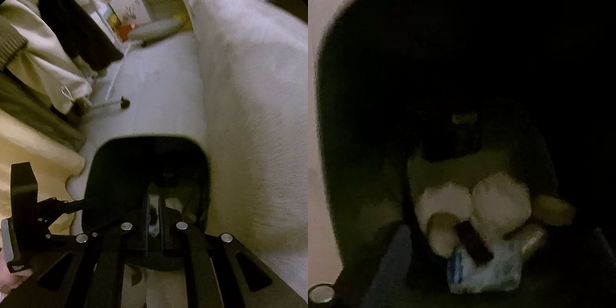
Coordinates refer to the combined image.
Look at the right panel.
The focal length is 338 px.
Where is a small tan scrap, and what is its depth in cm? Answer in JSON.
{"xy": [556, 210], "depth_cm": 38.7}
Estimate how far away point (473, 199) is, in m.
0.374
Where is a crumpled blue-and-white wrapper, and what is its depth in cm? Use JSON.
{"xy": [485, 270], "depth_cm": 31.9}
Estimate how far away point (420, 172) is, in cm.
39.4
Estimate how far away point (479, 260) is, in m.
0.327
